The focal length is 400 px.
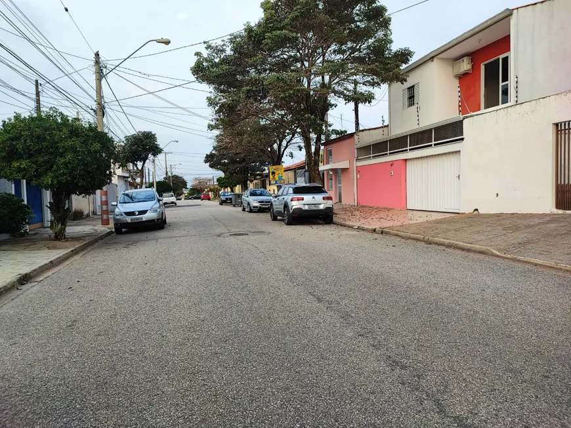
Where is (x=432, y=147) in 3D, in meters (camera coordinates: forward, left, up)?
(16.38, -6.06, 2.77)

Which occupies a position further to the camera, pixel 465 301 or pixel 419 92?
pixel 419 92

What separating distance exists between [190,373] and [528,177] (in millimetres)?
11997

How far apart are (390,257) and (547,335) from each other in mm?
4471

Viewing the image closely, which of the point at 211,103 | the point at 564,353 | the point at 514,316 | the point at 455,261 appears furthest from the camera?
the point at 211,103

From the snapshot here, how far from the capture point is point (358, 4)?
1764 centimetres

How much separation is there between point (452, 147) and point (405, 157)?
134 inches

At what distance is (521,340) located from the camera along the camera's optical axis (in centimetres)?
377

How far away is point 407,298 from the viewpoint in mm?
5230

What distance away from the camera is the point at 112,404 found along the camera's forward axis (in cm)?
284

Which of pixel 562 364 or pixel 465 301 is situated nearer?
pixel 562 364

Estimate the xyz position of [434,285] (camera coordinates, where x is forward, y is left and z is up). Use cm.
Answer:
(591, -223, -107)

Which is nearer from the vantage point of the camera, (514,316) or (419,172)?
(514,316)

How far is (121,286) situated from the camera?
253 inches

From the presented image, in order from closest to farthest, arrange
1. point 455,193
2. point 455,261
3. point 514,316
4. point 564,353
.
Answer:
point 564,353 → point 514,316 → point 455,261 → point 455,193

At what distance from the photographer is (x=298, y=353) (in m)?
3.58

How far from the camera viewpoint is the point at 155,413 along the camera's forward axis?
2.71 m

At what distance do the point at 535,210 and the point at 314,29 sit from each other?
432 inches

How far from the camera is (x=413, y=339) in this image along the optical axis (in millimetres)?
3848

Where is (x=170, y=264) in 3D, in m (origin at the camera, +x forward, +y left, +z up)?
(8.07, 2.35, -1.03)

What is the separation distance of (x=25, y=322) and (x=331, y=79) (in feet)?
52.7

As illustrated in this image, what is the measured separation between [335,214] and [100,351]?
51.3 feet

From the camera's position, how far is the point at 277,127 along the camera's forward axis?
74.4 ft
